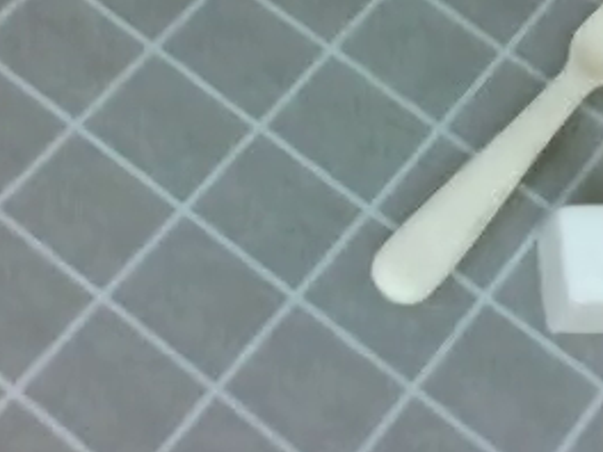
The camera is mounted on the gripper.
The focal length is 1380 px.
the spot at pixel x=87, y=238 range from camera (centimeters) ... 45.1
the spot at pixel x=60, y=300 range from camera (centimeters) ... 44.4
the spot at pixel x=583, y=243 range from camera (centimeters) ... 41.6
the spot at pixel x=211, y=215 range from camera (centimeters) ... 45.5
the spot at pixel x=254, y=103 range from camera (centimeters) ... 46.9
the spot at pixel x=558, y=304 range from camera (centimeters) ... 42.7
